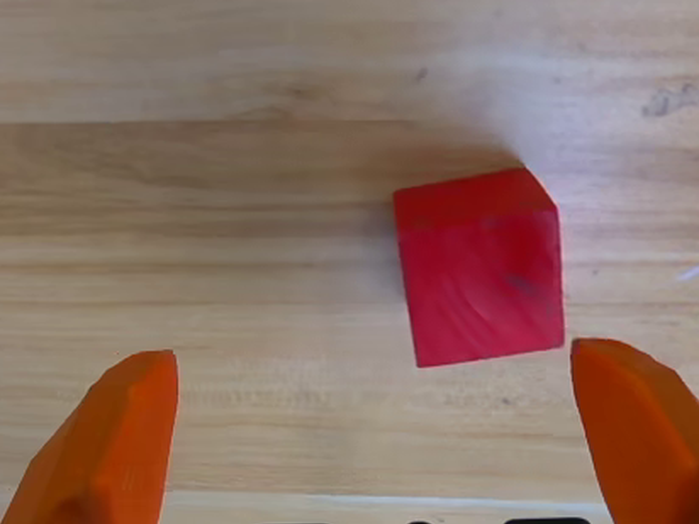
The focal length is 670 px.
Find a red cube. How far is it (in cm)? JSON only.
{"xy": [480, 246], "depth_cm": 16.5}
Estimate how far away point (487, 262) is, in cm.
16.7
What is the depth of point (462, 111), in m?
0.190
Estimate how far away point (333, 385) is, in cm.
23.5
